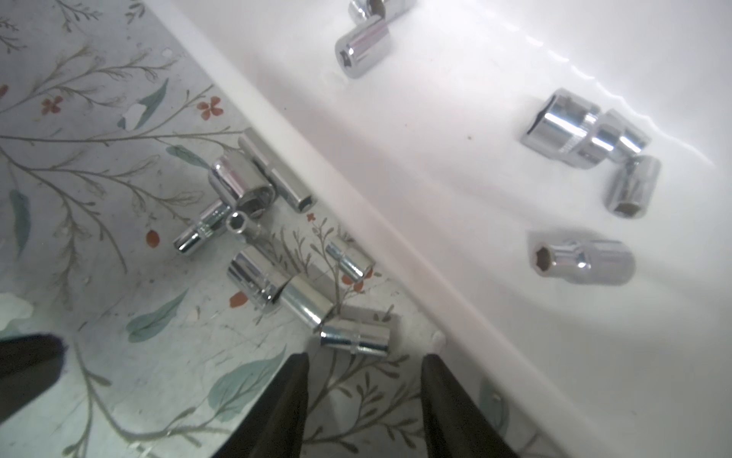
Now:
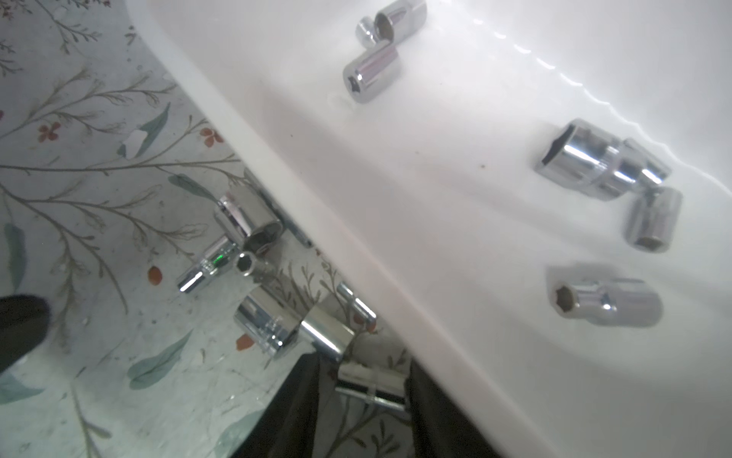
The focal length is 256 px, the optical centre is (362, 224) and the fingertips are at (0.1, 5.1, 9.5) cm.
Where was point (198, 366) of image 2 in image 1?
[193, 322]
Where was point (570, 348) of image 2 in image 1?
[548, 306]
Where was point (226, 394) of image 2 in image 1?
[219, 347]
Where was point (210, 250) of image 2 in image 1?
[205, 212]
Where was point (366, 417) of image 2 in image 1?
[352, 369]
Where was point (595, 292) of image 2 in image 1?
[572, 251]
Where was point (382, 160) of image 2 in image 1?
[373, 131]
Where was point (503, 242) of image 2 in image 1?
[486, 209]
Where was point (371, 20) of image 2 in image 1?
out of view
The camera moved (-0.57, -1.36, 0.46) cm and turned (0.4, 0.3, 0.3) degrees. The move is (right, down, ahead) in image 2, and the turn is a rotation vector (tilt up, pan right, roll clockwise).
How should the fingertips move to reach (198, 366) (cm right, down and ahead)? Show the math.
In image 1: (193, 322)
Lens distortion: small
With the camera's turn undone = (193, 322) rotated by (-0.4, -0.3, -0.3) degrees = (191, 325)
Parallax in y = 325 − 366 = -41 px
Pixels from centre = 325 − 224 = 101 px
Depth = (focal length × move down − pixels from centre × move ahead) ÷ parallax = (256 × (-1.36) − 101 × 0.46) ÷ (-41) = (-348.16 − 46.46) ÷ (-41) = -394.62 ÷ (-41) = 9.6 cm
Right of the camera ≈ -6.2 cm
Down from the camera ≈ 5.0 cm
Offset = (right, down, depth) − fingertips = (-6.2, 5.0, 9.6) − (0.1, 5.1, 9.5) = (-6.3, -0.1, 0.1) cm
Between the fingers? no
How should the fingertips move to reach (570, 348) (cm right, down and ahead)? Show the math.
In image 1: (548, 306)
Lens distortion: small
With the camera's turn undone = (548, 306) rotated by (-0.4, -0.3, -0.3) degrees = (547, 307)
Parallax in y = 307 − 348 = -41 px
Pixels from centre = 307 − 224 = 83 px
Depth = (focal length × move down − pixels from centre × move ahead) ÷ parallax = (256 × (-1.36) − 83 × 0.46) ÷ (-41) = (-348.16 − 38.18) ÷ (-41) = -386.34 ÷ (-41) = 9.4 cm
Right of the camera ≈ 7.7 cm
Down from the camera ≈ 4.3 cm
Offset = (right, down, depth) − fingertips = (7.7, 4.3, 9.4) − (0.1, 5.1, 9.5) = (7.6, -0.8, -0.1) cm
Between the fingers? no
